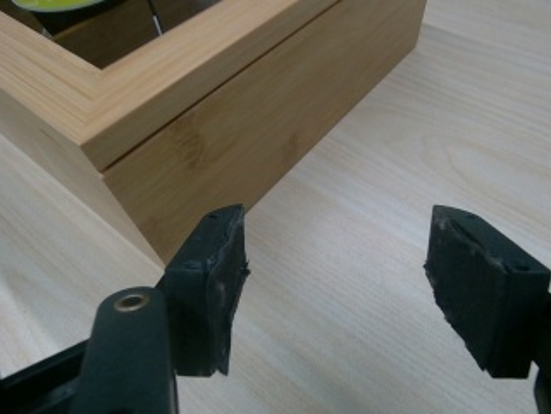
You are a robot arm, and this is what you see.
**The spot at (x=136, y=76) and the spot at (x=348, y=309): how much farther off is the second one in cm? Round it. Say it as you would aloud.**
Four centimetres.

**What distance separates the spot at (x=388, y=264) from the camera in cm? Round it. Say it as you would aloud.**
Seventeen centimetres.

**What's the distance between the spot at (x=136, y=76) and the spot at (x=388, y=264) in cm? Round it. Say it as you would aloud.**
Thirteen centimetres.

**Estimate the camera's range to the spot at (x=185, y=68). I need it in cm. Round it. Say it as you would aloud.**
Twelve centimetres.

